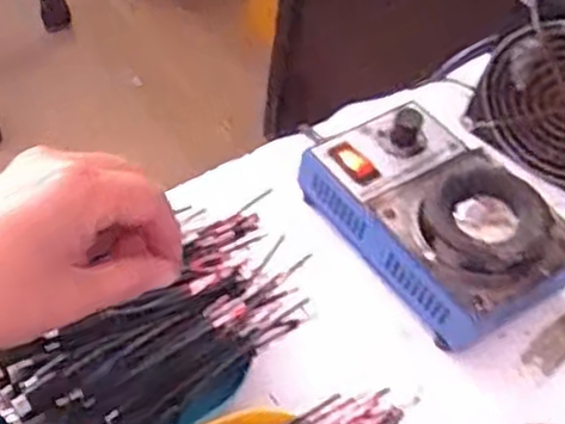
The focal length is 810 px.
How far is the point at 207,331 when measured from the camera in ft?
1.39

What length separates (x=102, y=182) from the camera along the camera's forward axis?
0.32 m

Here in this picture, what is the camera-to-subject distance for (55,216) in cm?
29.7

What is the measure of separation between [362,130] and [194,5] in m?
0.97

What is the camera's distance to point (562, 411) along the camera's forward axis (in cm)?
46.7

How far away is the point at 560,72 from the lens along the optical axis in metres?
0.54

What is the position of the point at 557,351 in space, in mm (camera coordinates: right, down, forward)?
(153, 81, 490)

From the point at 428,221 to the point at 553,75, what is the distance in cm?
13.7

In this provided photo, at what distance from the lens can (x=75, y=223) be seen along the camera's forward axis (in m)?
0.30

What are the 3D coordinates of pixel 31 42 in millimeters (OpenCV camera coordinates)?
(-433, -293, 1373)

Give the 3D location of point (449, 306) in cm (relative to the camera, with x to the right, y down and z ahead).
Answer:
(8.9, 5.2, 46.4)

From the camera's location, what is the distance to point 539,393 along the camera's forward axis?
473 millimetres

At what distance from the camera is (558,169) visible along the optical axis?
0.57 meters

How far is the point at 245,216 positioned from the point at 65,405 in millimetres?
151

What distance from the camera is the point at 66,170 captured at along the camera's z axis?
31.0cm
